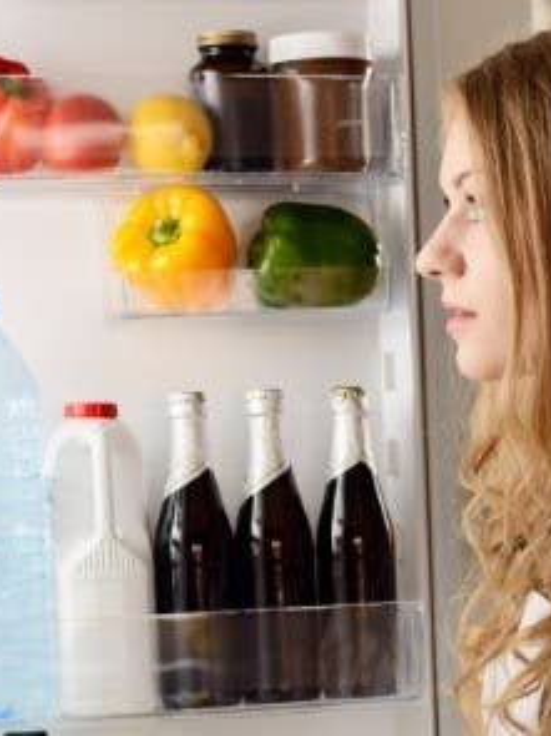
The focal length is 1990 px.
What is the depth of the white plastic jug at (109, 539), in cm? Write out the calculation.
Edges: (91, 401), (109, 715)
True size ≈ 29.5 cm
Size in pixels = √((109 - 91)² + (715 - 401)²) = 315 px
Depth = focal length × true size / size in pixels = 1990 × 29.5 / 315 = 186.4 cm
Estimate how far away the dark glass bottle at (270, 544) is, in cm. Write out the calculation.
Edges: (260, 386), (287, 701)
True size ≈ 30.0 cm
Size in pixels = √((287 - 260)² + (701 - 386)²) = 316 px
Depth = focal length × true size / size in pixels = 1990 × 30.0 / 316 = 188.9 cm
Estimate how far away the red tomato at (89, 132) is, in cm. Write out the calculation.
Edges: (42, 138), (125, 138)
True size ≈ 7.8 cm
Size in pixels = 125 - 42 = 83 px
Depth = focal length × true size / size in pixels = 1990 × 7.8 / 83 = 187.0 cm
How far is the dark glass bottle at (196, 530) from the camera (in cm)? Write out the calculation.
Edges: (184, 391), (200, 708)
True size ≈ 30.0 cm
Size in pixels = √((200 - 184)² + (708 - 391)²) = 317 px
Depth = focal length × true size / size in pixels = 1990 × 30.0 / 317 = 188.3 cm
